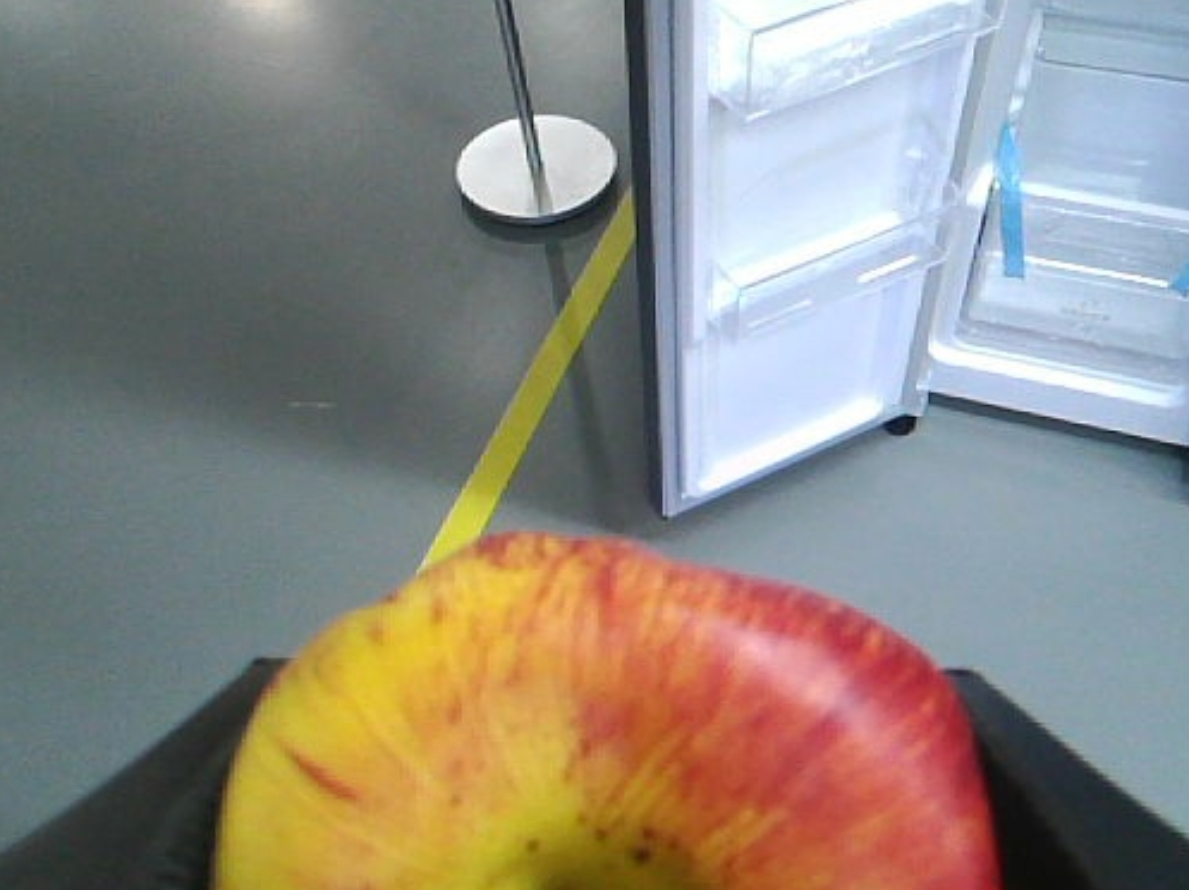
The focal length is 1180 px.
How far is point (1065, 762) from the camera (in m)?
0.099
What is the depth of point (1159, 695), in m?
1.368
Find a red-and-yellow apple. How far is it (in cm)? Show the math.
Pixel: (613, 807)
Opposite edges: (226, 799), (984, 799)
Apparent size = 984 - 226 = 758 px
Real size ~ 5.8 cm
Depth = focal length * real size / apparent size = 1180 * 5.8 / 758 = 9.0 cm
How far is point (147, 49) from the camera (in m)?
2.408
